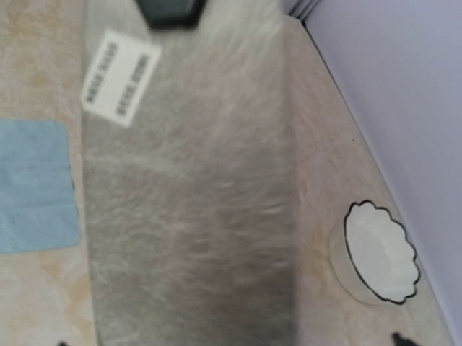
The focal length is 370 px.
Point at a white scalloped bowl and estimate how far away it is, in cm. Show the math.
Position in the image: (372, 255)
Endpoints: (349, 210), (396, 303)
Apparent size = sqrt((396 - 349)**2 + (303 - 210)**2) = 104 px
True size ~ 12.9 cm
Distance from the camera = focal length * true size / apparent size = 370 * 12.9 / 104 = 45.9 cm
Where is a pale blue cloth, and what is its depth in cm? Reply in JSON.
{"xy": [39, 218], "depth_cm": 30.2}
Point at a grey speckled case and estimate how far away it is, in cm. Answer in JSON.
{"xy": [190, 187], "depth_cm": 10.5}
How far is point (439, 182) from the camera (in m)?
0.556
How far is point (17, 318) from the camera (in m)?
0.252
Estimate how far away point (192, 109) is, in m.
0.105
